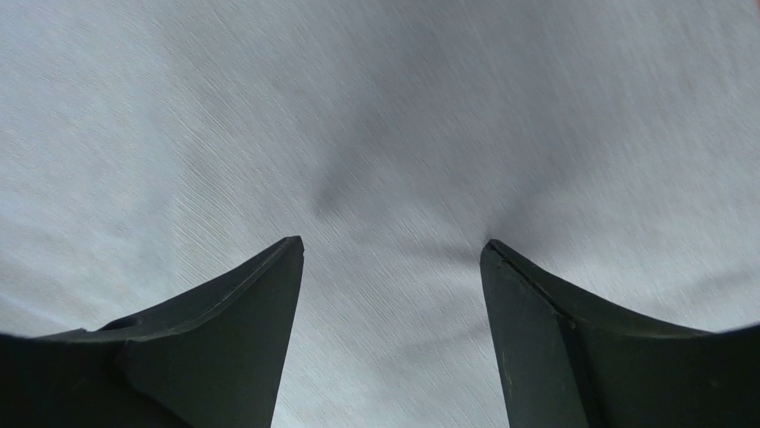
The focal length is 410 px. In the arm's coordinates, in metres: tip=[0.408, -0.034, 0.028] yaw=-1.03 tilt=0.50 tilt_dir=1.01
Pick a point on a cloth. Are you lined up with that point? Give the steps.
Cloth: at (398, 115)
Going straight down, the gripper lands at: (397, 233)
Offset right in the picture ≈ 0.001 m
Offset up in the picture ≈ 0.046 m
Picture right, in the arm's axes = (cos(yaw), sin(yaw)) = (cos(-1.03), sin(-1.03)) = (0.515, -0.857)
Picture up, in the arm's axes = (-sin(yaw), cos(yaw)) = (0.857, 0.515)
Move = offset right × picture right + offset up × picture up = 0.001 × (0.515, -0.857) + 0.046 × (0.857, 0.515) = (0.040, 0.023) m
Target = tip + move = (0.408, -0.034) + (0.040, 0.023) = (0.448, -0.011) m
Distance to move = √(0.040² + 0.023²) = 0.046 m
Lined up (within 0.02 m)? 0.046 ≥ 0.02, so no
